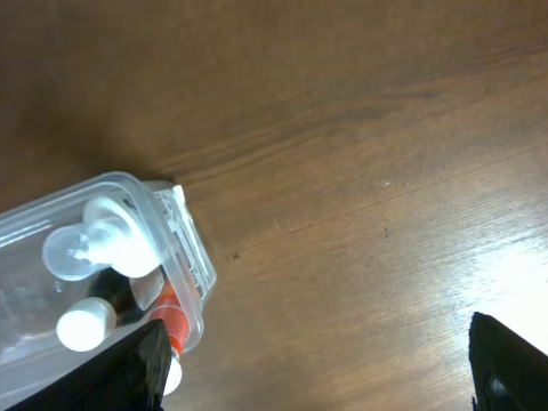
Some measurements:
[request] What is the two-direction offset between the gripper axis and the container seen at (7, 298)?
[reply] Left: 0.290 m / down: 0.160 m.
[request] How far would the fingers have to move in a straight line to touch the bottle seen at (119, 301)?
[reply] About 0.225 m.
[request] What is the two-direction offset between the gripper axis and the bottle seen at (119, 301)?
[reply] Left: 0.137 m / down: 0.106 m.
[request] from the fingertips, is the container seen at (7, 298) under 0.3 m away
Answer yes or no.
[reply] No.
